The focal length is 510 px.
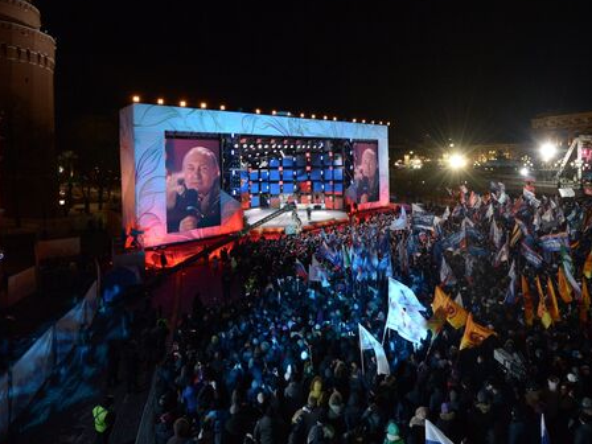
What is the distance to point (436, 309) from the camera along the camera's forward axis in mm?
10056

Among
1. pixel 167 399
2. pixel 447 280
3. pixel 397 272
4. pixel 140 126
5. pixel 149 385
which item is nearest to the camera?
pixel 167 399

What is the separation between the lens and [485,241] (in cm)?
2075

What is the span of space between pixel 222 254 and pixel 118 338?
968cm

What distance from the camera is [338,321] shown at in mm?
12008

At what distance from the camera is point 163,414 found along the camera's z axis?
8465 millimetres

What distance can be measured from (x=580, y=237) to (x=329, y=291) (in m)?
11.5

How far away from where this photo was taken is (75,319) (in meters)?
13.5

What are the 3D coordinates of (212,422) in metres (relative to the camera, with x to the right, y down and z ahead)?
(-1.30, 3.09, 7.91)

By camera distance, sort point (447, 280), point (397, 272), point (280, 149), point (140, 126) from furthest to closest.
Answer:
point (280, 149) → point (140, 126) → point (397, 272) → point (447, 280)

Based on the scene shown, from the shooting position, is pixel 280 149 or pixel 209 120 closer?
pixel 209 120

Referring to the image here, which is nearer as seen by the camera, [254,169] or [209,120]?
[209,120]

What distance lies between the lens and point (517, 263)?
1767cm

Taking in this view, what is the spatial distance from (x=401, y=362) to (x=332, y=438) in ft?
9.15

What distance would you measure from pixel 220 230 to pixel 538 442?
970 inches

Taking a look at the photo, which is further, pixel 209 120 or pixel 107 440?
pixel 209 120

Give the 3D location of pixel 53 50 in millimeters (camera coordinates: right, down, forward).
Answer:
(-17225, -12159, 36341)

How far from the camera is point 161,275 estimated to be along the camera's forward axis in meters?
21.6

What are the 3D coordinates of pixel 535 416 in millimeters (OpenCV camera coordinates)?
(3547, 2883, 7649)

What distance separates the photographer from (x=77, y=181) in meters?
50.3

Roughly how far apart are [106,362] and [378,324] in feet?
23.3

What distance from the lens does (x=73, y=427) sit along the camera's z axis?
10.1 meters

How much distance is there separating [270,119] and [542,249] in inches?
803
